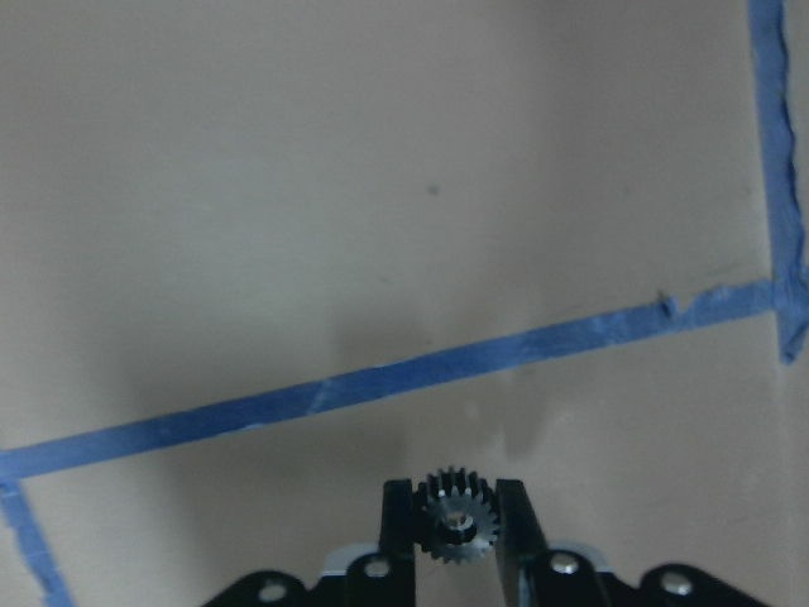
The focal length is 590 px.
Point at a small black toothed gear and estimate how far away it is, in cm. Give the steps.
Location: (453, 500)
Endpoints: (453, 468), (462, 561)
Apparent size = √((462 − 453)² + (561 − 468)²) = 93 px
Actual size ≈ 2.3 cm
Distance = focal length × actual size ÷ apparent size = 590 × 2.3 ÷ 93 = 14.6 cm
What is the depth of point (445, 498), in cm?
14.2
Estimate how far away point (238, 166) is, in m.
0.157
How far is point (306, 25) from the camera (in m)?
0.148
